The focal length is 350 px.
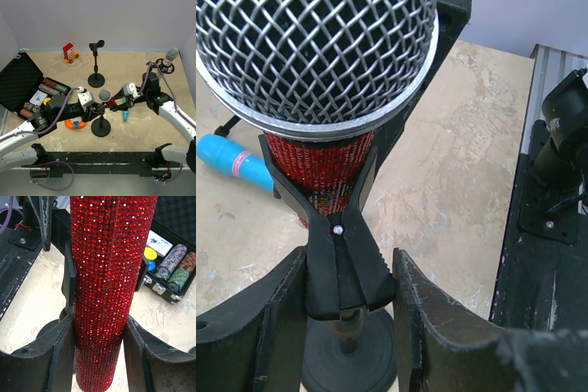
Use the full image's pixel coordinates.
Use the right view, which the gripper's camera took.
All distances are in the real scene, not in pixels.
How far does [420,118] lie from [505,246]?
0.765 ft

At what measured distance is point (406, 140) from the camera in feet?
1.707

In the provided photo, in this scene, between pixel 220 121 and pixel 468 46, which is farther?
pixel 468 46

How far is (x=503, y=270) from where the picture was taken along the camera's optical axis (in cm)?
42.1

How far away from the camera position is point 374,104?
116 mm

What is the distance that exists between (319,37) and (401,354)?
9.2 cm

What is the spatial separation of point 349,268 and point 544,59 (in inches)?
25.57

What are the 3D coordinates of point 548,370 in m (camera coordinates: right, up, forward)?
(0.014, -0.016, 0.032)

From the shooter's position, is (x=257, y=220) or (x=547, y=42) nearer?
(x=257, y=220)

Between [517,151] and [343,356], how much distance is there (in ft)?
1.219

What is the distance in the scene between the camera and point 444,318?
78mm

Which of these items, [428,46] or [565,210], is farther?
[565,210]

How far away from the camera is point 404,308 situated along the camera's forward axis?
0.098 metres

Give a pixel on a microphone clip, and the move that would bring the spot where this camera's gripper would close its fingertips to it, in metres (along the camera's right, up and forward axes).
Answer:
[349,260], offset (0.002, 0.002, -0.019)

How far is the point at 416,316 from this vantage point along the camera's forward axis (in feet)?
0.269

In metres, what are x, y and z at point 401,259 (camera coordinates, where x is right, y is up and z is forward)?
(0.003, -0.023, 0.128)

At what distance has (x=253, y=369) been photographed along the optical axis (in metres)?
0.067

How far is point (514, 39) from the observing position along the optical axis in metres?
0.666
